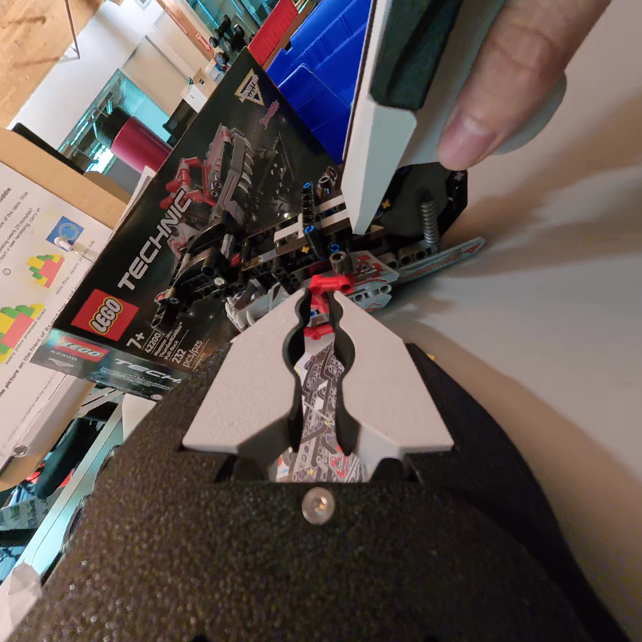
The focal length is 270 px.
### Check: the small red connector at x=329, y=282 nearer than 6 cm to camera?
No

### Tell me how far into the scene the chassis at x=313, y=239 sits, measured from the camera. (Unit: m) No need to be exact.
About 0.14 m

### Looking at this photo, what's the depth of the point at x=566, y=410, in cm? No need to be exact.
About 10 cm

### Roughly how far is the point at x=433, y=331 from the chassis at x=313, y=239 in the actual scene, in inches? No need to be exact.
About 3 in

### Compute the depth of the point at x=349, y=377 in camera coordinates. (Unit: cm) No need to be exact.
About 8 cm

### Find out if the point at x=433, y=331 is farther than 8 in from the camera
No

